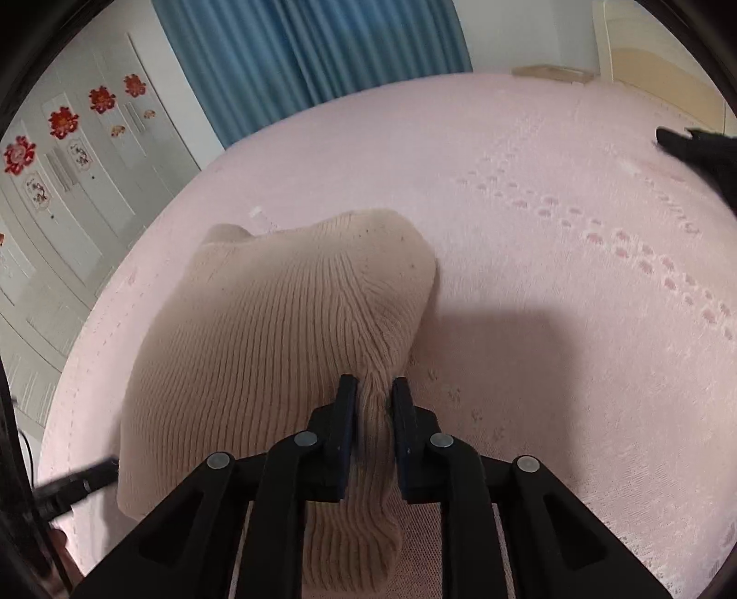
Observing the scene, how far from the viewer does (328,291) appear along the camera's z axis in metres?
0.154

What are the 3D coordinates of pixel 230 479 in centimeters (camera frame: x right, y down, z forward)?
(-3.8, 4.5, 6.0)

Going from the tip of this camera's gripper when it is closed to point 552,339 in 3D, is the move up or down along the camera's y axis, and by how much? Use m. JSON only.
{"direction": "up", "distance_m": 0.022}

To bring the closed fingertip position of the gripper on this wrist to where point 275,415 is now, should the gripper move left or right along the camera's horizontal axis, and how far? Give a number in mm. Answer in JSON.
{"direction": "left", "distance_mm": 46}

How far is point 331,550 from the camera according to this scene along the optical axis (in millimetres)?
82

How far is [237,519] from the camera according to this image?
0.055 m

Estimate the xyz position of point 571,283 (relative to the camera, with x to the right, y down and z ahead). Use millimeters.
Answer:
(134, -20, 158)

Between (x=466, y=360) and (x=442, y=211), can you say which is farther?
(x=442, y=211)

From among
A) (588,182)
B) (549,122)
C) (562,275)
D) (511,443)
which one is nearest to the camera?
(511,443)

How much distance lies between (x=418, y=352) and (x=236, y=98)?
2.168m

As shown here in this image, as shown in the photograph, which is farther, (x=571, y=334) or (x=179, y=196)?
(x=179, y=196)

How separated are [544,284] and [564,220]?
82 mm

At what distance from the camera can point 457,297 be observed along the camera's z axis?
0.589ft

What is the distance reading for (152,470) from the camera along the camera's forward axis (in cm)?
10.6

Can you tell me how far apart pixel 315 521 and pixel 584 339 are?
167mm

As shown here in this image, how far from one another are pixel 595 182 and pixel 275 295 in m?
0.335

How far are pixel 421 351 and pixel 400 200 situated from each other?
175mm

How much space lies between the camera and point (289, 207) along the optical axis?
0.344 metres

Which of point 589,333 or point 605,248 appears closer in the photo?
point 589,333

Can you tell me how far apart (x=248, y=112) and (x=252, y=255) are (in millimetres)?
2014

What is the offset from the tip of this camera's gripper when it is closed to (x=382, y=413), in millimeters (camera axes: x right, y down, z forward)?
(3, 4, -20)

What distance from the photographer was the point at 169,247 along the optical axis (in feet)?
1.489

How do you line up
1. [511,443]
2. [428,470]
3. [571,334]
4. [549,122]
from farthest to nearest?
[549,122]
[571,334]
[511,443]
[428,470]

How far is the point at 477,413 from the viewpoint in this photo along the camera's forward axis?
131 mm

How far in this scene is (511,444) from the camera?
0.115 m

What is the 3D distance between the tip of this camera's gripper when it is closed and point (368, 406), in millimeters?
19

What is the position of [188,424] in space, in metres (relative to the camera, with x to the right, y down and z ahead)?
(-0.098, 0.059, 0.120)
